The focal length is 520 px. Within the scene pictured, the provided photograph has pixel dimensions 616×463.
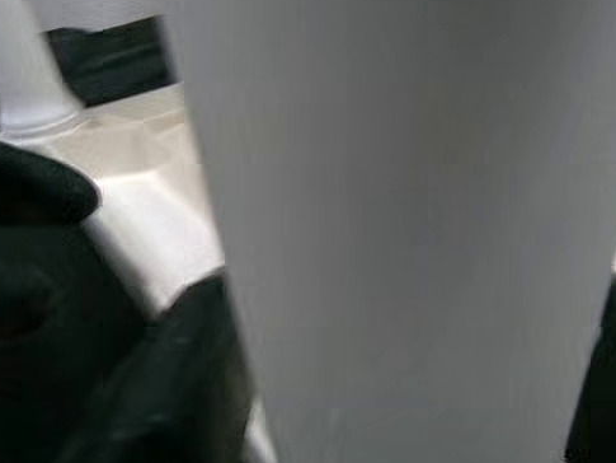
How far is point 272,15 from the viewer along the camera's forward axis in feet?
0.159

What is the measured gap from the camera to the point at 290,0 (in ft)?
0.154

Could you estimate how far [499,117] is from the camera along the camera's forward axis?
48mm

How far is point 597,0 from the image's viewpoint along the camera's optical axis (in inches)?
1.73

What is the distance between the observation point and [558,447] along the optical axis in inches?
2.47

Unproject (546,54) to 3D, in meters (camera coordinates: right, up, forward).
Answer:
(0.022, 0.016, 0.045)

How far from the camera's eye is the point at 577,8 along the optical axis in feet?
0.144

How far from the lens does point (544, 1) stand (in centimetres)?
4.3

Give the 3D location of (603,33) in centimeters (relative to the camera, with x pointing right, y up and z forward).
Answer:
(2.8, 1.9, 4.6)

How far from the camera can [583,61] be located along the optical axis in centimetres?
4.7

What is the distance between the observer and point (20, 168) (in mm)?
147
